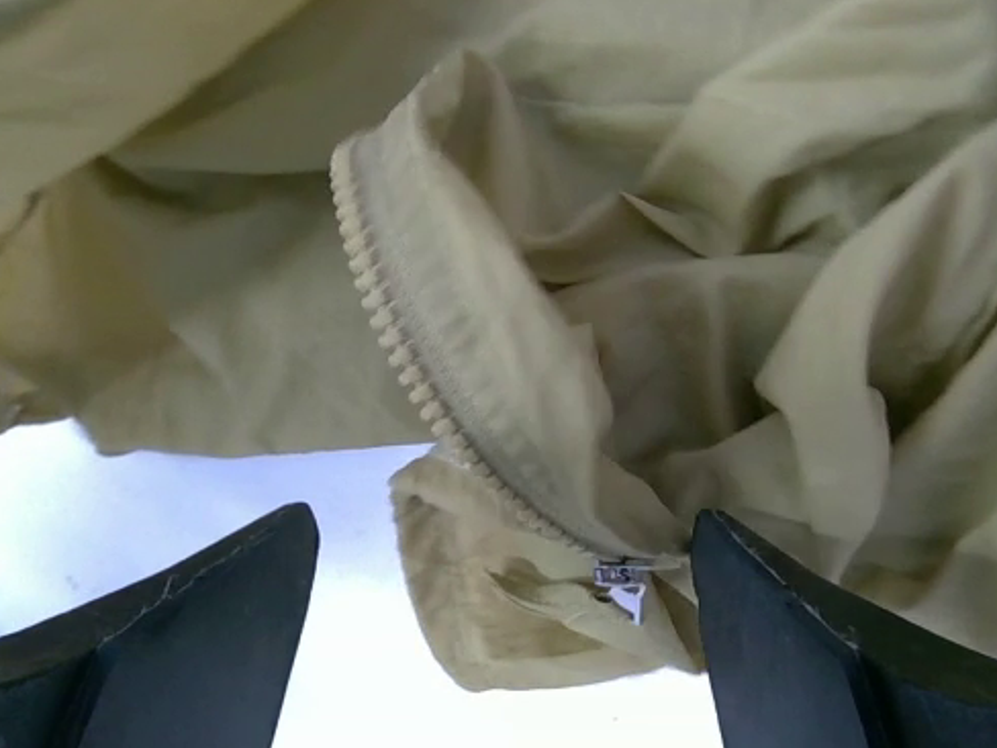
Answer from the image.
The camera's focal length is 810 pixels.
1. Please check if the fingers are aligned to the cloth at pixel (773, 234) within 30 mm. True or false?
false
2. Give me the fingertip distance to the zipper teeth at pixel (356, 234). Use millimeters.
58 mm
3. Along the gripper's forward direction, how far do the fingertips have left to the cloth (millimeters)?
56 mm
